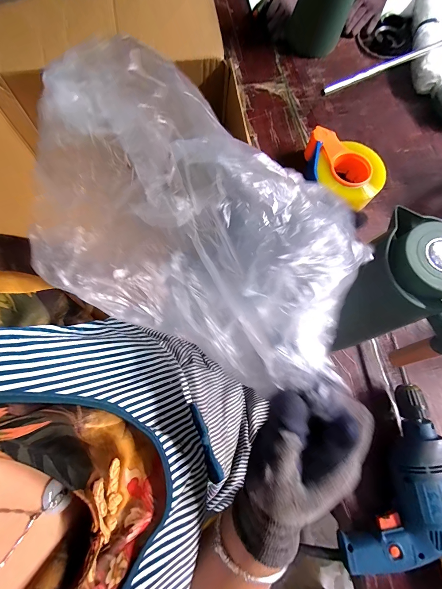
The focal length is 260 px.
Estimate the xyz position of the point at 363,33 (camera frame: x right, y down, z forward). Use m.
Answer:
(0.382, -0.699, 0.735)

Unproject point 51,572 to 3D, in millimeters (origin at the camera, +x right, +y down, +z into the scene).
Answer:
(-97, 159, 145)

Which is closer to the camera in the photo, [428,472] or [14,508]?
[14,508]

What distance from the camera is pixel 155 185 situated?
0.148 m

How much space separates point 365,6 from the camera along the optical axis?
71.2 centimetres

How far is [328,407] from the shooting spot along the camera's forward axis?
0.160 metres

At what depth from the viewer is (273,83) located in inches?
26.45

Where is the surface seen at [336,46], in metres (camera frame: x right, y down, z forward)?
(0.306, -0.661, 0.728)

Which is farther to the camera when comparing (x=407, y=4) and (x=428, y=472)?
(x=407, y=4)

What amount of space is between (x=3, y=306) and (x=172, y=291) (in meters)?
0.108

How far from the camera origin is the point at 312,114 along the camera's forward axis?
2.134 feet

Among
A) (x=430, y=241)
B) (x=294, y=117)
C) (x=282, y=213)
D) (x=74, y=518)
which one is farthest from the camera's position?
(x=294, y=117)

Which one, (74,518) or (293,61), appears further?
(293,61)

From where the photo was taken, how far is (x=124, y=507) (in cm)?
19.8

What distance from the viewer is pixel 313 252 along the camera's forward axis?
153mm

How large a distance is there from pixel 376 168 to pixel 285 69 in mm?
383

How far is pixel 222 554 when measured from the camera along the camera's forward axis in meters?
0.228

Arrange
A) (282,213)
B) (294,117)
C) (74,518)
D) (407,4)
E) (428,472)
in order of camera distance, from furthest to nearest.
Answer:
1. (407,4)
2. (294,117)
3. (428,472)
4. (74,518)
5. (282,213)

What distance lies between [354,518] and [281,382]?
401 millimetres

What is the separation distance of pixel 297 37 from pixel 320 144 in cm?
35.6

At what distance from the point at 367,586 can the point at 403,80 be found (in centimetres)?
102.9

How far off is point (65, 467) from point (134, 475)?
80 mm

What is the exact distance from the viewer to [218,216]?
0.143 metres
